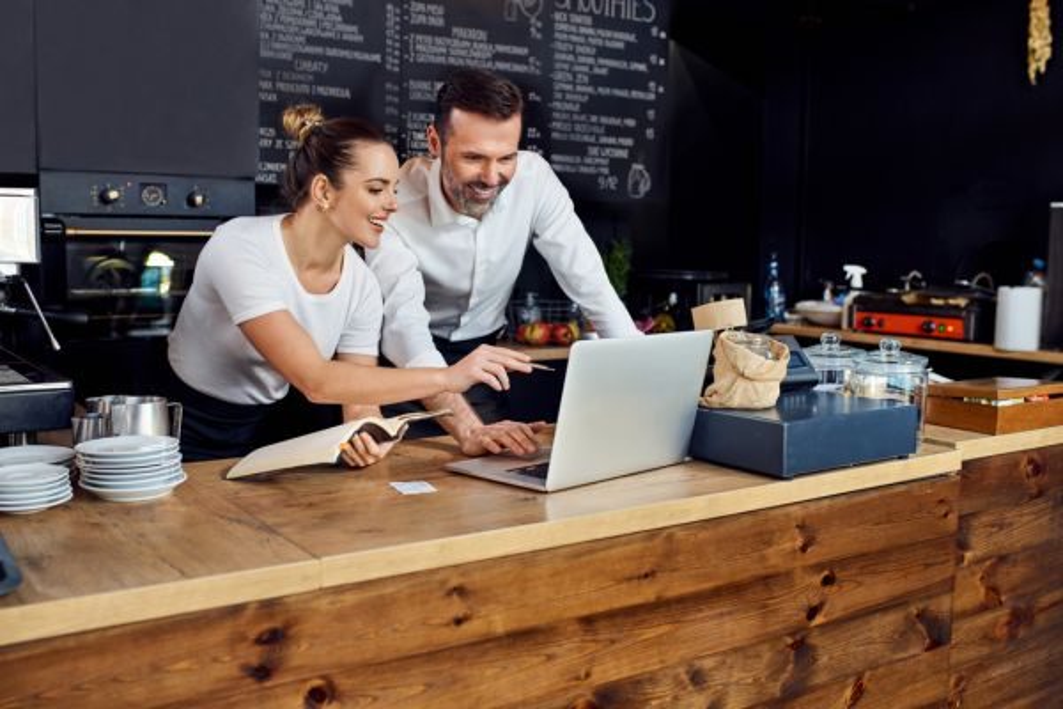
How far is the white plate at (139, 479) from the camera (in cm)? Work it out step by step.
Endpoints: (79, 481), (186, 476)
Real span ~ 16.2 cm
Apparent span = sqrt((186 - 79)**2 + (481 - 476)**2) = 107 px
Focal length ~ 1150 px
Depth = focal length * real span / apparent span = 1150 * 16.2 / 107 = 174.1 cm
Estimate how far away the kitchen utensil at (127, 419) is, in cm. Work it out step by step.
Endpoints: (86, 414), (182, 417)
Real span ~ 16.5 cm
Apparent span = sqrt((182 - 86)**2 + (417 - 414)**2) = 96 px
Depth = focal length * real span / apparent span = 1150 * 16.5 / 96 = 197.7 cm
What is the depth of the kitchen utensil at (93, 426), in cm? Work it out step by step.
Endpoints: (72, 429), (110, 429)
Real span ~ 6.4 cm
Apparent span = 110 - 72 = 38 px
Depth = focal length * real span / apparent span = 1150 * 6.4 / 38 = 193.7 cm
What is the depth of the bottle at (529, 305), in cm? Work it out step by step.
Endpoints: (529, 291), (529, 323)
Real span ~ 13.3 cm
Apparent span = 323 - 291 = 32 px
Depth = focal length * real span / apparent span = 1150 * 13.3 / 32 = 478.0 cm
